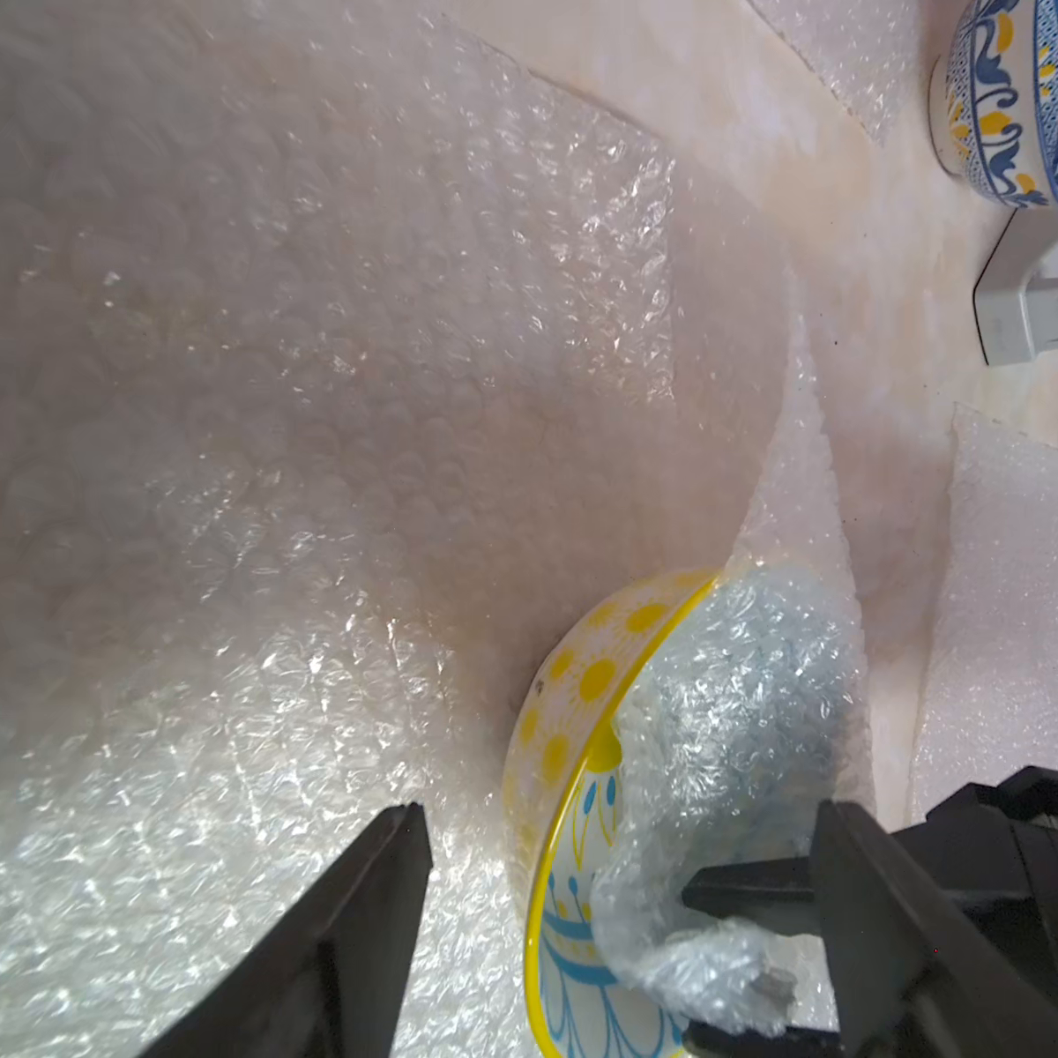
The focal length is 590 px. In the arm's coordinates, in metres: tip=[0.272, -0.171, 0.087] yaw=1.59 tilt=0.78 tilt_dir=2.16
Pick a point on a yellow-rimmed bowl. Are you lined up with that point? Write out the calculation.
Yellow-rimmed bowl: at (585, 677)
Going straight down, the gripper lands at: (433, 708)
Offset right in the picture ~ 0.018 m
Offset up in the picture ~ 0.014 m
Picture right, in the arm's axes = (cos(yaw), sin(yaw)) = (cos(1.59), sin(1.59)) = (-0.019, 1.000)
Picture up, in the arm's axes = (-sin(yaw), cos(yaw)) = (-1.000, -0.019)
Move = offset right * picture right + offset up * picture up = 0.018 * (-0.019, 1.000) + 0.014 * (-1.000, -0.019) = (-0.014, 0.018) m
Goal = tip + move = (0.272, -0.171) + (-0.014, 0.018) = (0.258, -0.153) m
Distance to move = sqrt((-0.014)**2 + 0.018**2) = 0.023 m
Lined up (within 0.02 m)? 0.023 >= 0.02, so no
